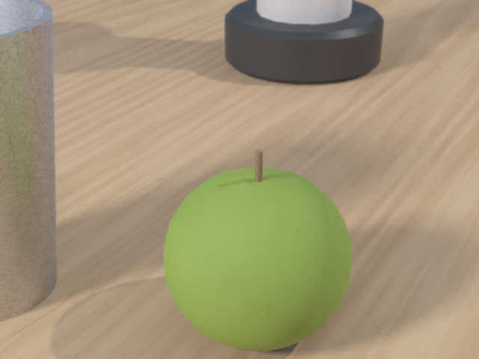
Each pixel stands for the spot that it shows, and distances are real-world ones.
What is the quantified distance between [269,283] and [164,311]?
64 mm

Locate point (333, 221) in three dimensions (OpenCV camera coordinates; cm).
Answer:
(2.9, 1.3, 22.5)

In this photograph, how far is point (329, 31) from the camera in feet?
1.497

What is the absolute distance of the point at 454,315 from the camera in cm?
25.8

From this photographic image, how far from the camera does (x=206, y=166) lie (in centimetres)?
36.5

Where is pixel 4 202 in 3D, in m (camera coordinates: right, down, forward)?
(-0.076, 0.007, 0.233)

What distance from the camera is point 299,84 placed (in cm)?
47.0

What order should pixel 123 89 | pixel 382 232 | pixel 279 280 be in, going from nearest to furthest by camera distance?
pixel 279 280, pixel 382 232, pixel 123 89

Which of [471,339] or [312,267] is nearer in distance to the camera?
[312,267]

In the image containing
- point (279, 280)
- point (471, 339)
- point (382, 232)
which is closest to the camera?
point (279, 280)

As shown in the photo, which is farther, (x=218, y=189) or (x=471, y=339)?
(x=471, y=339)

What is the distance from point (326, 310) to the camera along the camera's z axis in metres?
0.223

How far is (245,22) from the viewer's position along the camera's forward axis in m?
0.477

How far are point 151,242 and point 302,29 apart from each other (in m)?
0.215

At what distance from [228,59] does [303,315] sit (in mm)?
308

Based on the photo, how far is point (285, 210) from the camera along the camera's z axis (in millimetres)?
217

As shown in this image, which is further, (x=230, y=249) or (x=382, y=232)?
(x=382, y=232)

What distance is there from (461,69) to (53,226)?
0.336 m

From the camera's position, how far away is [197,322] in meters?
0.225

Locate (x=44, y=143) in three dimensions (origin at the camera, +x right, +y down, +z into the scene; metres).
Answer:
(-0.065, -0.012, 0.240)

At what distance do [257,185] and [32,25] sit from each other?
84 mm

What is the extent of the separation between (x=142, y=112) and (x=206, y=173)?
90 millimetres

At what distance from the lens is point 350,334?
0.817ft
